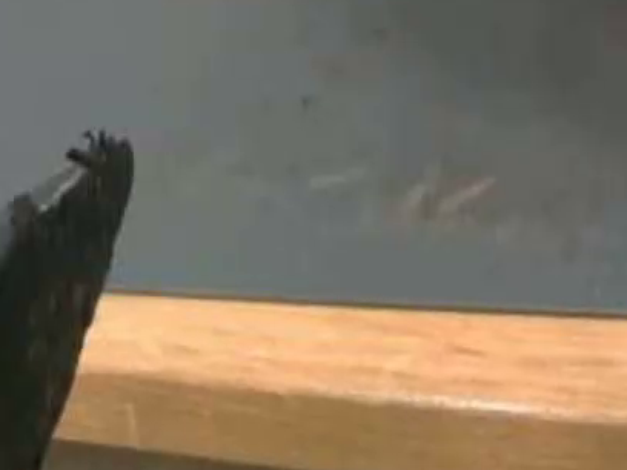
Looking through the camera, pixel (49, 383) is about 0.10 metres away.
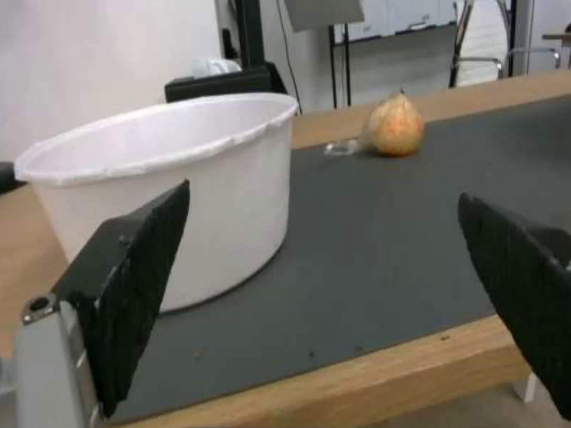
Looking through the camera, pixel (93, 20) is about 0.71 metres away.
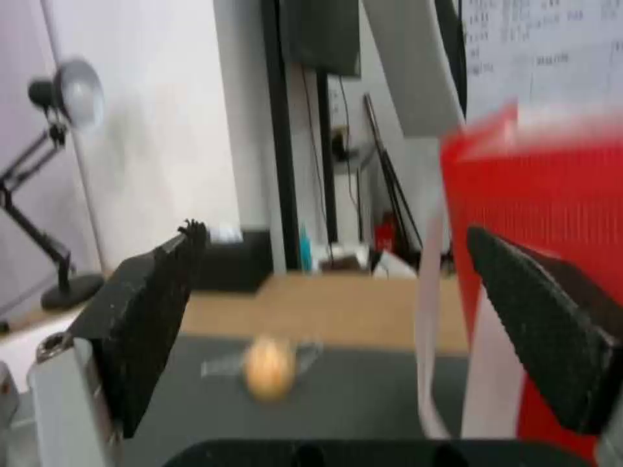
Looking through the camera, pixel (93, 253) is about 1.03 metres away.
